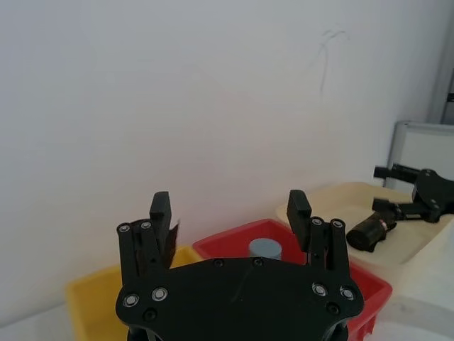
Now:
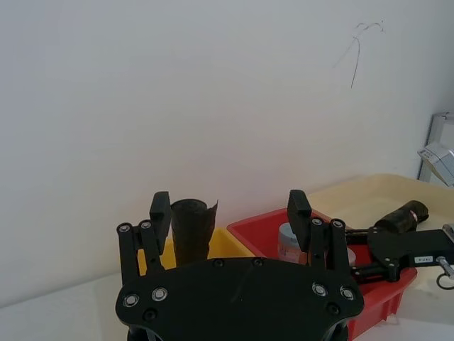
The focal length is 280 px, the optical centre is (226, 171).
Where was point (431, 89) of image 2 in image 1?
[394, 98]
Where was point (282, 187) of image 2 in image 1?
[253, 200]
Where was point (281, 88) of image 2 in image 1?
[249, 94]
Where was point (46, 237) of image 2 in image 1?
out of view
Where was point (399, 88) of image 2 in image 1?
[365, 96]
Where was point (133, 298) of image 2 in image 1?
on the gripper
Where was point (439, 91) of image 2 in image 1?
[401, 101]
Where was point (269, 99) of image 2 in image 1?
[237, 106]
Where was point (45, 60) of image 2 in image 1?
out of view
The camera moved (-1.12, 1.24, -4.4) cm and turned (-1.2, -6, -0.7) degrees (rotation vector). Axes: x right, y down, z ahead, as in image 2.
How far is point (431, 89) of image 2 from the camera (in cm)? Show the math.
In image 1: (394, 98)
Lens distortion: small
Without the rotation = (394, 98) rotated by (1.2, 6, 0.7) degrees = (439, 88)
Shift in x = 439 - 431 = 8 px, too small to triangulate
Estimated depth ≈ 90.5 cm
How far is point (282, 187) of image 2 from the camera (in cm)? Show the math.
In image 1: (253, 200)
Lens distortion: small
Without the rotation = (253, 200) rotated by (1.2, 6, 0.7) degrees = (283, 195)
Shift in y = 195 - 187 = 8 px, too small to triangulate
Estimated depth ≈ 63.8 cm
